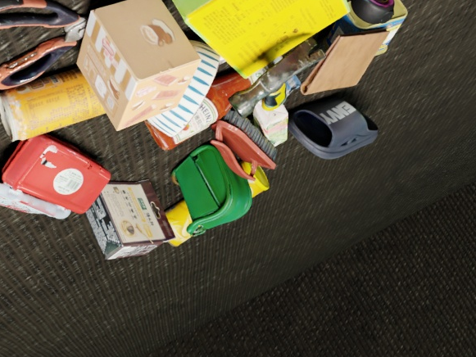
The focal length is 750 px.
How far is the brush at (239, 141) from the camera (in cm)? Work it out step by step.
Edges: (225, 116), (274, 169)
True size across the line of sight ≈ 11.4 cm
Size in the image = √((274 − 225)² + (169 − 116)²) = 72 px
Depth = focal length × true size ÷ size in the image = 750 × 11.4 ÷ 72 = 118.8 cm
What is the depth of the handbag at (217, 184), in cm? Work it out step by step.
Edges: (199, 146), (229, 222)
True size across the line of sight ≈ 13.4 cm
Size in the image = √((229 − 199)² + (222 − 146)²) = 82 px
Depth = focal length × true size ÷ size in the image = 750 × 13.4 ÷ 82 = 122.6 cm
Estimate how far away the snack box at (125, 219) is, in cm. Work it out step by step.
Edges: (110, 181), (143, 255)
True size across the line of sight ≈ 12.6 cm
Size in the image = √((143 − 110)² + (255 − 181)²) = 81 px
Depth = focal length × true size ÷ size in the image = 750 × 12.6 ÷ 81 = 116.7 cm
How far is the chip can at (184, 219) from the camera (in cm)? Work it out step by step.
Edges: (167, 242), (267, 179)
True size across the line of sight ≈ 22.2 cm
Size in the image = √((267 − 167)² + (242 − 179)²) = 118 px
Depth = focal length × true size ÷ size in the image = 750 × 22.2 ÷ 118 = 141.1 cm
